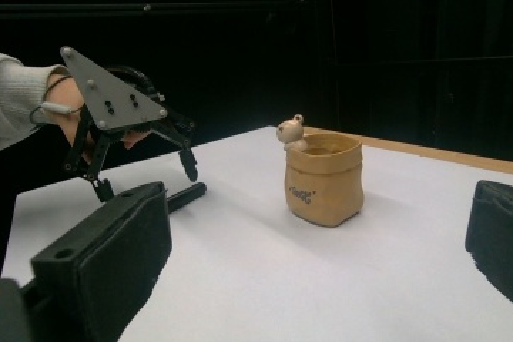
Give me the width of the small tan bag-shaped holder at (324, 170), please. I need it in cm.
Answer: ~7.6 centimetres
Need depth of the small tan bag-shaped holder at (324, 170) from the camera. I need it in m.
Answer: ~0.287 metres
